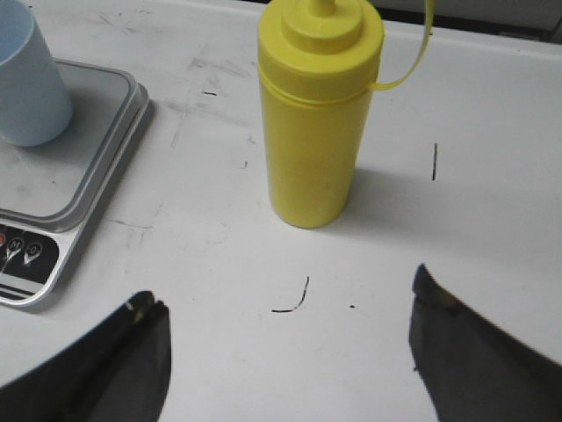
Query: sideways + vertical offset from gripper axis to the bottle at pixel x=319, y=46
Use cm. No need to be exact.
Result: right by 1 cm, up by 7 cm
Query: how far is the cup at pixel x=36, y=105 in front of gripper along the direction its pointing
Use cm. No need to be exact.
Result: approx. 20 cm
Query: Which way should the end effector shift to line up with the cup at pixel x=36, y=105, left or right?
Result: left
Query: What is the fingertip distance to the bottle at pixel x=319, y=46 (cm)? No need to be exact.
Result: approx. 13 cm
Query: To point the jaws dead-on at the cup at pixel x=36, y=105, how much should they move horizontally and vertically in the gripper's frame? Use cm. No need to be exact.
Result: left by 17 cm, up by 3 cm
